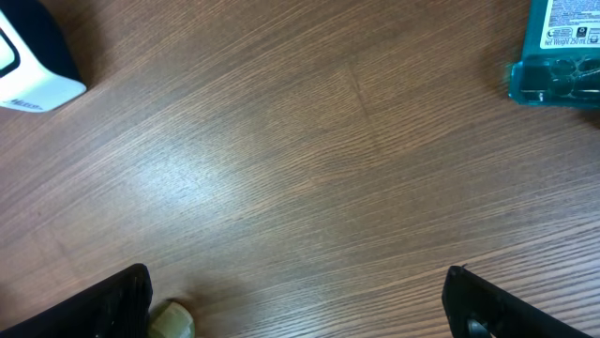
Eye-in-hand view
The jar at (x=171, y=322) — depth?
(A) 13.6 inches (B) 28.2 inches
A
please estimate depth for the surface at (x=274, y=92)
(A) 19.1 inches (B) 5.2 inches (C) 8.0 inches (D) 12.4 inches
D
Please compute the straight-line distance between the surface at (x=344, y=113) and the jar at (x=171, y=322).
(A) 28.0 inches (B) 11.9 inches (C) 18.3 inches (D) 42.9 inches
B
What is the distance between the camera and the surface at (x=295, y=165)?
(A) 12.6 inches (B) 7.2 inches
A
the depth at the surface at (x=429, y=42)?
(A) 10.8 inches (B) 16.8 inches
A
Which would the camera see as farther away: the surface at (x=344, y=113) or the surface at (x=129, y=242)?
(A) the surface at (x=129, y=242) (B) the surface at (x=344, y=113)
A
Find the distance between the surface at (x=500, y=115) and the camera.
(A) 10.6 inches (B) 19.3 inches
A
